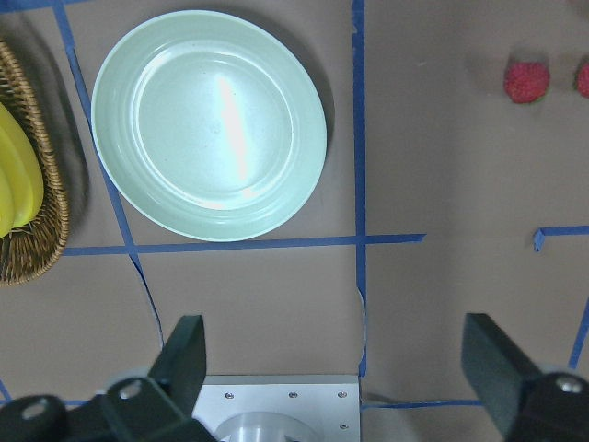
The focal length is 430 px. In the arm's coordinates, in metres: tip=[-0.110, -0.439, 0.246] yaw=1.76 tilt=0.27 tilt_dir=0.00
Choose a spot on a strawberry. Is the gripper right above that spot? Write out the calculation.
Strawberry: pixel (526, 80)
Where the gripper would land: (333, 137)
Offset right in the picture ≈ 0.143 m
Offset up in the picture ≈ 0.052 m
Picture right, in the arm's axes = (cos(yaw), sin(yaw)) = (cos(1.76), sin(1.76)) = (-0.188, 0.982)
Picture up, in the arm's axes = (-sin(yaw), cos(yaw)) = (-0.982, -0.188)
Move = offset right × picture right + offset up × picture up = 0.143 × (-0.188, 0.982) + 0.052 × (-0.982, -0.188) = (-0.078, 0.131) m
Target = tip + move = (-0.110, -0.439) + (-0.078, 0.131) = (-0.188, -0.308) m
Distance to move = √((-0.078)² + 0.131²) = 0.152 m
Lined up (within 0.02 m)? 0.152 ≥ 0.02, so no
